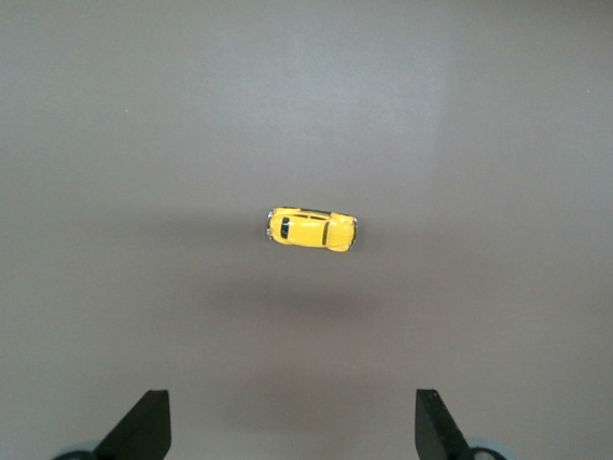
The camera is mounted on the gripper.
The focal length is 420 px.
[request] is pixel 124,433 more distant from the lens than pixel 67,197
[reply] No.
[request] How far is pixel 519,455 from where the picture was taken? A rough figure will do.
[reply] Around 611mm.
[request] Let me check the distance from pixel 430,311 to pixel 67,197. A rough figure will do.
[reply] Around 509mm.
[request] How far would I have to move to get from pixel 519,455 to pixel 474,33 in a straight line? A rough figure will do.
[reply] Around 603mm.
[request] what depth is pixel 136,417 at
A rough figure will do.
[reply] Around 128mm.
